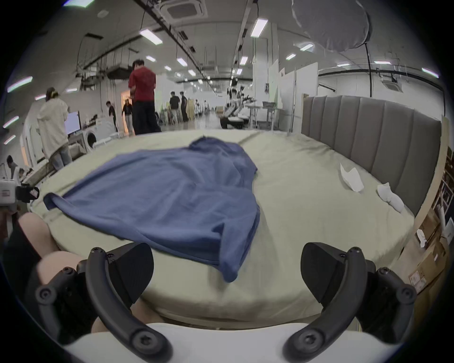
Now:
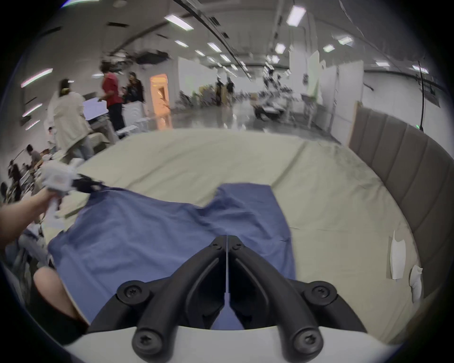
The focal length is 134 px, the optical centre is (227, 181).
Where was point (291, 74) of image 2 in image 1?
[254, 84]
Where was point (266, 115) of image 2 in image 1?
[232, 124]
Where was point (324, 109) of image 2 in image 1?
[285, 112]
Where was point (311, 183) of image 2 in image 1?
[260, 146]
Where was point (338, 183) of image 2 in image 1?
[284, 147]
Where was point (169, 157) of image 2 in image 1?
[151, 145]
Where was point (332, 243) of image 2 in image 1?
[278, 167]
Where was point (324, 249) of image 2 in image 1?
[272, 169]
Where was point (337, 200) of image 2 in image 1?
[282, 152]
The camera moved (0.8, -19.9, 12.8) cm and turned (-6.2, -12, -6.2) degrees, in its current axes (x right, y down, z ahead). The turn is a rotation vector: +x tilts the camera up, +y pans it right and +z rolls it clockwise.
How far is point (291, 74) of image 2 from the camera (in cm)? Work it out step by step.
In image 1: (254, 84)
Lens distortion: too large to triangulate
Estimated depth ≈ 393.0 cm
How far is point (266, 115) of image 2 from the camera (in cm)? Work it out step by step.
In image 1: (232, 124)
Lens distortion: too large to triangulate
Estimated depth ≈ 329.5 cm
